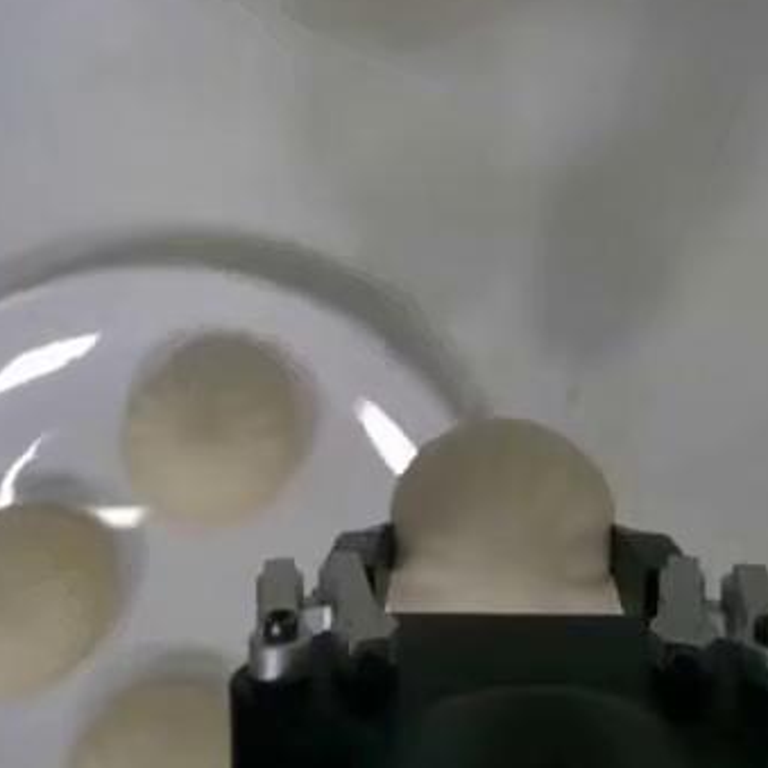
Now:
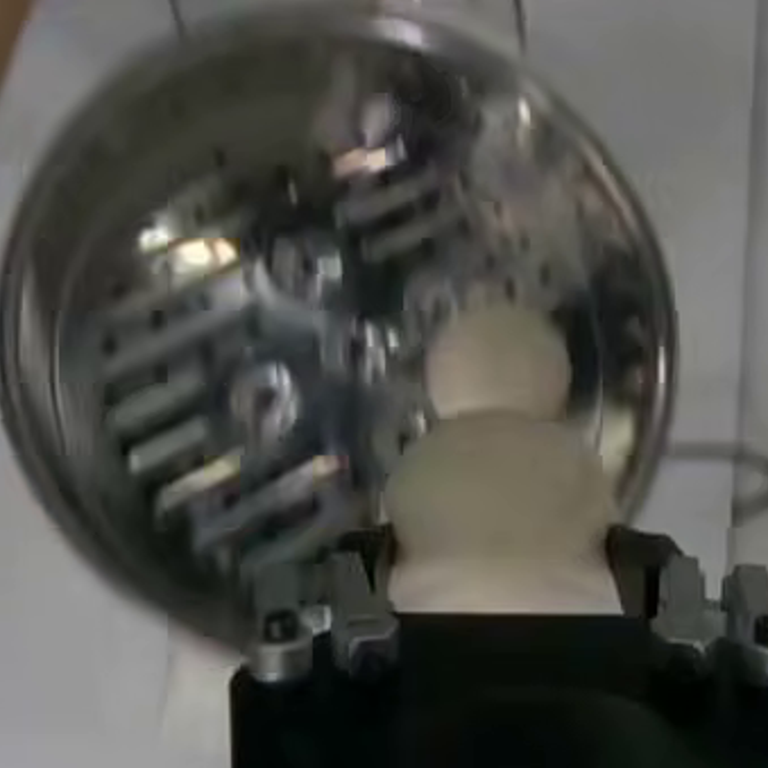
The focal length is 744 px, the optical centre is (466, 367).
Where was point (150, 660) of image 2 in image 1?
[99, 171]
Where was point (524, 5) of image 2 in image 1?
out of view
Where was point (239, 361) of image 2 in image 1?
out of view
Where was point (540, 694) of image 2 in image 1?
on the gripper
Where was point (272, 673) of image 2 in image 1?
on the gripper
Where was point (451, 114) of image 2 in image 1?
out of view
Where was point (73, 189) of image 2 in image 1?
out of view
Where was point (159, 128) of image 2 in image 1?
out of view
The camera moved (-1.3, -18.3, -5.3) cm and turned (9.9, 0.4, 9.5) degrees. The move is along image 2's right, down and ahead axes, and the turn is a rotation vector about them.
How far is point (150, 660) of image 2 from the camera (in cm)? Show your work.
Match in image 1: (99, 171)
Lens distortion: small
With the camera's turn undone = (99, 171) rotated by (-9.9, -0.4, -9.5) degrees = (85, 364)
Shift in y = 364 − 660 = -296 px
Pixels from centre = 364 − 367 = -3 px
Depth = (focal length × move down − pixels from centre × move ahead) / shift = (744 × (-18.3) − (-3) × (-5.3)) / (-296) = (-13615.2 − 15.9) / (-296) = -13631.1 / (-296) = 46.1 cm
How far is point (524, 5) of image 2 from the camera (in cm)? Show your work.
Match in image 1: out of view, so can't triangulate
Depth ≈ 64.1 cm
